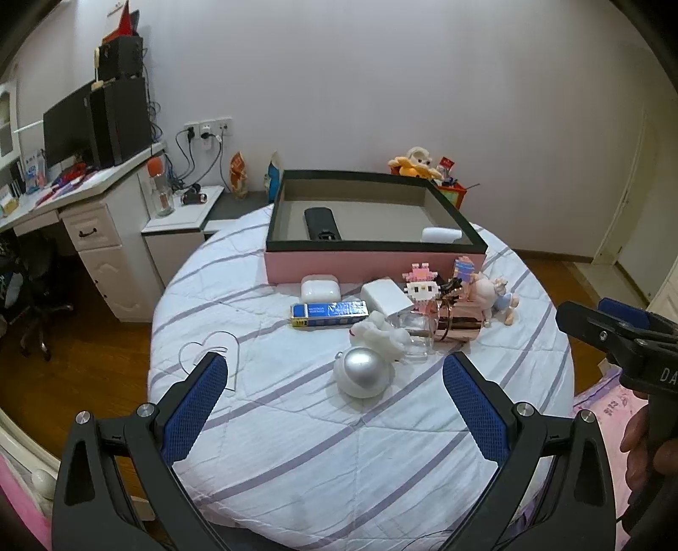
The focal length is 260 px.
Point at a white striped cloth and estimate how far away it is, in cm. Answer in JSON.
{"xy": [339, 445], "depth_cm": 17.5}
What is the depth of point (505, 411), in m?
0.062
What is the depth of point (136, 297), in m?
0.938
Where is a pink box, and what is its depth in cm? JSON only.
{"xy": [373, 268], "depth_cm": 30.5}
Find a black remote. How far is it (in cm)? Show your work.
Location: (322, 222)
Endpoints: (306, 228), (335, 221)
Size in pixels = √((335 − 306)² + (228 − 221)²) = 30 px
Real size ≈ 4.6 cm
Distance = focal length × real size ÷ size in pixels = 260 × 4.6 ÷ 30 = 39.9 cm
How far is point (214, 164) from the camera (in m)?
1.111
